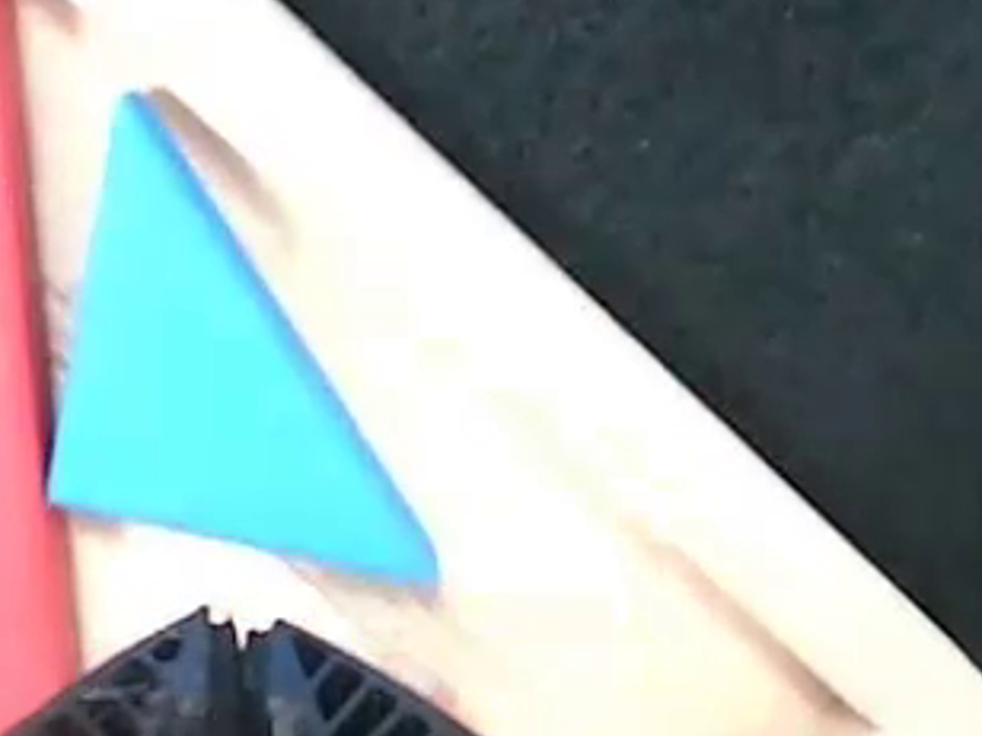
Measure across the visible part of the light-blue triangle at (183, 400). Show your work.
Real size ≈ 2.7 cm
Endpoints: (49, 485), (295, 330)
Size in pixels = √((295 − 49)² + (485 − 330)²) = 291 px
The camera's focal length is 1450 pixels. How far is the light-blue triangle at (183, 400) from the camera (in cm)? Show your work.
Distance = focal length × real size ÷ size in pixels = 1450 × 2.7 ÷ 291 = 13.5 cm
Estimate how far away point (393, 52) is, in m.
0.122
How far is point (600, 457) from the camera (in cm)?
13.5
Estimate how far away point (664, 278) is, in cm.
12.8
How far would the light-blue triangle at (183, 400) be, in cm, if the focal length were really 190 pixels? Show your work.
Distance = focal length × real size ÷ size in pixels = 190 × 2.7 ÷ 291 = 1.8 cm
